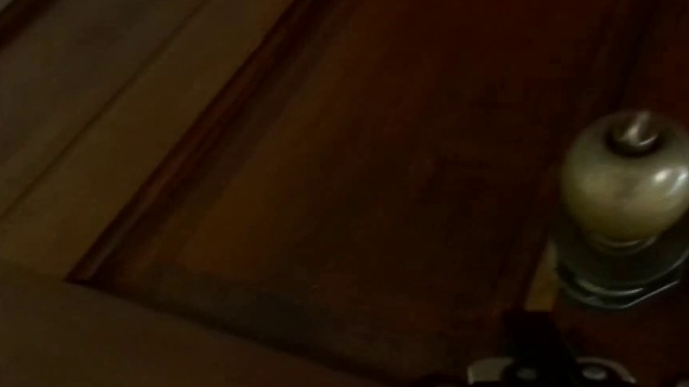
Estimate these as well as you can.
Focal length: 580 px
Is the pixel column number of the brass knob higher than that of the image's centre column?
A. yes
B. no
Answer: A.
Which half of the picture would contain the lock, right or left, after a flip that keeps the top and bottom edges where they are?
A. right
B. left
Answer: B.
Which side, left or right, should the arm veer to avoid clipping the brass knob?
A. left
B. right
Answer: A.
